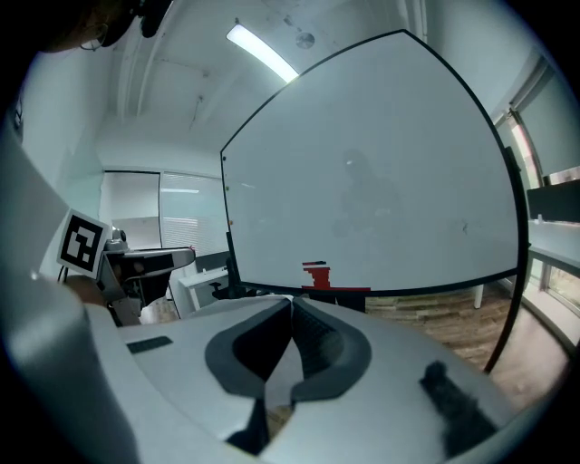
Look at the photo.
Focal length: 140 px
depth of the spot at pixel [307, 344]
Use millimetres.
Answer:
Roughly 78 millimetres.
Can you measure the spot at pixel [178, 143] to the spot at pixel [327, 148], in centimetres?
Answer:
Roughly 283.3 centimetres.
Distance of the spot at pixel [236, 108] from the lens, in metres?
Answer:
Roughly 1.990 metres.
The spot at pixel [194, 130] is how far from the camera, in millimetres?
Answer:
Roughly 1974 millimetres.
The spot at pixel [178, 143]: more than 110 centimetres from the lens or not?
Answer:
Yep.
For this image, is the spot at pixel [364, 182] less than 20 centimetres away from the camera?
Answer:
Nope.
